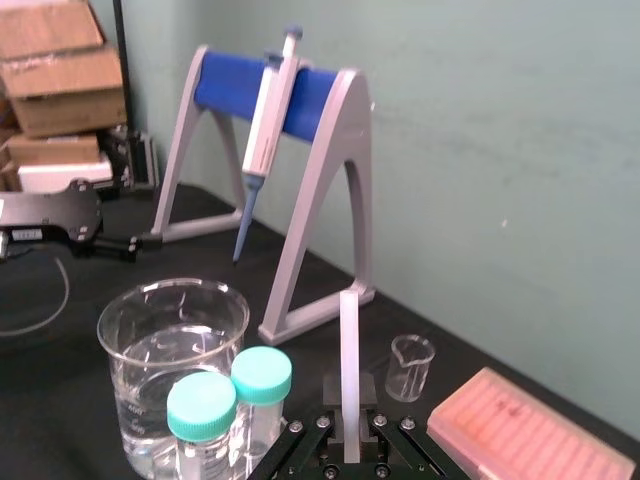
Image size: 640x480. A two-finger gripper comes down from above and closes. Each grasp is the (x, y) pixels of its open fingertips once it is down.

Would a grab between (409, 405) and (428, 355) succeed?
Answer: Yes

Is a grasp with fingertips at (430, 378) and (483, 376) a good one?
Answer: No

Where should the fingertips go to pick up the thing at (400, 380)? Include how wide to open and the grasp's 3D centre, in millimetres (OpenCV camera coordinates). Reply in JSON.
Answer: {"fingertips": [[376, 362], [438, 383]], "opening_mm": 60, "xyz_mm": [79, 121, 376]}

